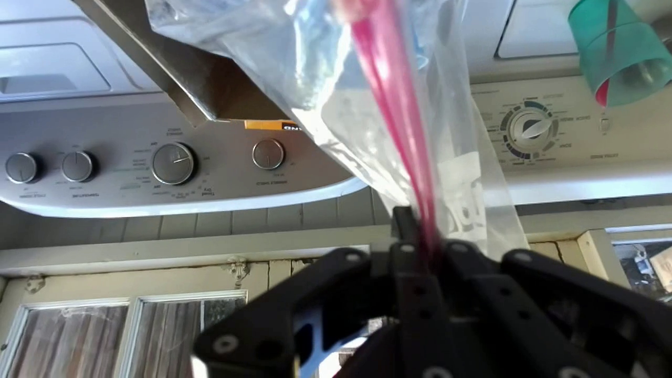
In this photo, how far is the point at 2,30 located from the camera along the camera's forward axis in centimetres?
52.1

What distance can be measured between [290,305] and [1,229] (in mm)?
1022

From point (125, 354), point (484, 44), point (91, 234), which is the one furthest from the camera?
point (91, 234)

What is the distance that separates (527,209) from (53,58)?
0.892 m

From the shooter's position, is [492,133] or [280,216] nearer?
[492,133]

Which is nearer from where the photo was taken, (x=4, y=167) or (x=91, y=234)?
(x=4, y=167)

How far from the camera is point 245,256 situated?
802 millimetres

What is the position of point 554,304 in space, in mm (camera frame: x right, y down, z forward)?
(62, 33, 111)

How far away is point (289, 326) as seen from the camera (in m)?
0.091

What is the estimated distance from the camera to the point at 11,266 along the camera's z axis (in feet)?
2.585

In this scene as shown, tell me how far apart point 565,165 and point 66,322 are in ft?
3.290

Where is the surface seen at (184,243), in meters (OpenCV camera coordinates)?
(-0.323, 0.111, 0.805)

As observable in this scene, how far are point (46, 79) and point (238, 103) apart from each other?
361 millimetres

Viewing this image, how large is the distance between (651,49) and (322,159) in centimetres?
43.9

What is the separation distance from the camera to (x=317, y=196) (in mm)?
621

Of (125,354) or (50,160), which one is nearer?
(50,160)

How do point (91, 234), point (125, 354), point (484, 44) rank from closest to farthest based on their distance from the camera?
point (484, 44) → point (125, 354) → point (91, 234)

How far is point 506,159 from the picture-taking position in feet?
2.032

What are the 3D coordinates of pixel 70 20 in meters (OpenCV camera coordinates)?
(-0.357, -0.226, 0.511)

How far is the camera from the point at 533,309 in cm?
9.0

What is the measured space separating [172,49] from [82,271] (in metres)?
0.641

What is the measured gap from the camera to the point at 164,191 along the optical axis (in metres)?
0.608

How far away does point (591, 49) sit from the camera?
499 millimetres
